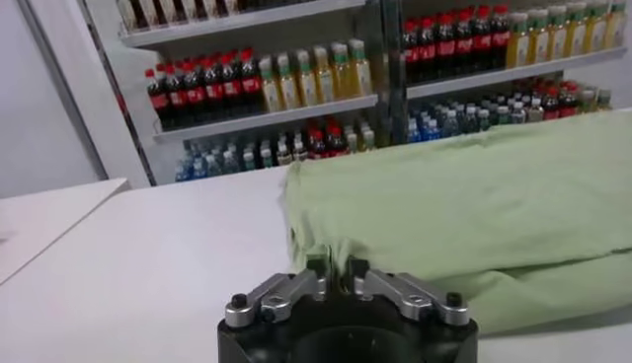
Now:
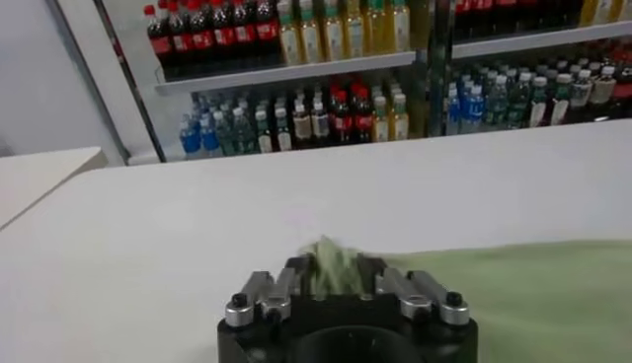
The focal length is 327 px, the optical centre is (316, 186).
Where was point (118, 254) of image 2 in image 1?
[164, 232]
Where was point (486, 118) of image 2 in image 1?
hidden
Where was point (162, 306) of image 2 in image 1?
[201, 252]
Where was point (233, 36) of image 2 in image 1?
[222, 90]
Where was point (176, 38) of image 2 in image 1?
[172, 95]
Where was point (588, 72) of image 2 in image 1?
[520, 104]
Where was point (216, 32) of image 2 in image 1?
[208, 87]
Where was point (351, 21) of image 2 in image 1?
[321, 73]
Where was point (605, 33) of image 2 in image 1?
[530, 72]
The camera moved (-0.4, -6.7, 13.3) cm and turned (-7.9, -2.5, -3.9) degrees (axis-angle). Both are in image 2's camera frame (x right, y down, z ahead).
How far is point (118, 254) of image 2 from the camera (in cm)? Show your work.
In image 1: (164, 232)
Lens distortion: small
Corrected for the turn = (164, 232) rotated by (7.9, 2.5, 3.9) degrees = (181, 177)
Parallax in y = 177 - 254 = -77 px
Pixels from centre = 177 - 186 = -9 px
Depth = (focal length * move down - pixels from centre * move ahead) / parallax = (327 * (-6.7) - (-9) * 13.3) / (-77) = (-2190.9 - (-119.7)) / (-77) = -2071.2 / (-77) = 26.9 cm
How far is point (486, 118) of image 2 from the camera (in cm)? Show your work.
In image 1: hidden, so can't triangulate
Depth by eye ≈ 118.3 cm
